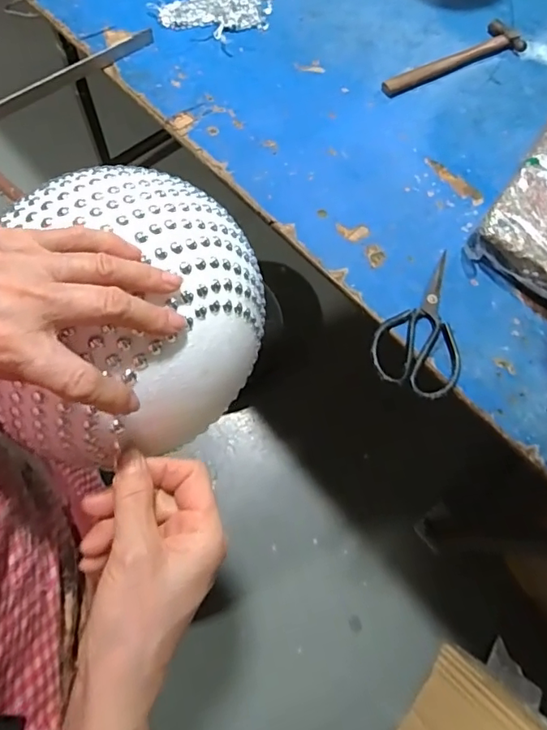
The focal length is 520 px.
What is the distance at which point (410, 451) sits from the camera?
4.151 feet

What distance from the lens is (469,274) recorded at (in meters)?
0.658

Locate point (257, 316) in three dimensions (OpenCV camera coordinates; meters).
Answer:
(-0.010, -0.037, 0.345)

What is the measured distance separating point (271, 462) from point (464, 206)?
2.532 feet

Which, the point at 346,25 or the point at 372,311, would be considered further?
the point at 346,25

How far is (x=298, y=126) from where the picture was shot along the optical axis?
706 mm

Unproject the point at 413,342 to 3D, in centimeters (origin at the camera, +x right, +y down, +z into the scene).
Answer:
(16.4, -3.6, 62.0)

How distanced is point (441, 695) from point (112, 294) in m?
0.616

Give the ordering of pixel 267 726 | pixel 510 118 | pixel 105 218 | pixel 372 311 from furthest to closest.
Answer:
pixel 267 726 → pixel 510 118 → pixel 372 311 → pixel 105 218

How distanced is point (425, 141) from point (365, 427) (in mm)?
741

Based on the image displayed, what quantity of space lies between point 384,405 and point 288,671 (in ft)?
1.835

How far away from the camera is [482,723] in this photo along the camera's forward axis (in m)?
0.645

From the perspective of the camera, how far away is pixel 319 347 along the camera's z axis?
1331mm

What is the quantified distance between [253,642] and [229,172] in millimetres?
1027

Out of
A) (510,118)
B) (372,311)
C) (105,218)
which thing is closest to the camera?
(105,218)

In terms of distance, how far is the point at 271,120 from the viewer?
0.705 metres

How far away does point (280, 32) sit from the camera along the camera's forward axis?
0.765 m

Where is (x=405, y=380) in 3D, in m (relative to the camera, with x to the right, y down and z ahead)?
(0.147, 0.007, 0.604)

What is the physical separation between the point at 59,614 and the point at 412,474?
97.7 cm

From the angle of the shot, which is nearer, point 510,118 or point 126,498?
point 126,498

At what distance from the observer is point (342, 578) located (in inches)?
50.17

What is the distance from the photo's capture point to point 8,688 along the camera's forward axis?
34.7 cm

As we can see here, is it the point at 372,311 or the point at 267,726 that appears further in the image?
the point at 267,726
